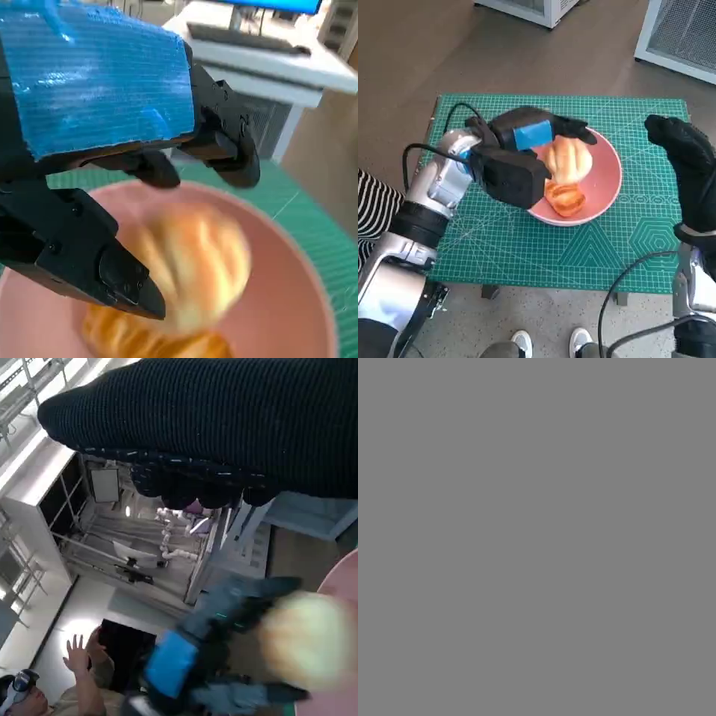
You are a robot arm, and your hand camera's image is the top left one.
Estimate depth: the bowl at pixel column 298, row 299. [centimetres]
19.6 centimetres.
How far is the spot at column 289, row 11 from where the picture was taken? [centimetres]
About 99.1 centimetres from the camera.
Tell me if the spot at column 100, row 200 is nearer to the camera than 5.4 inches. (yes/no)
no
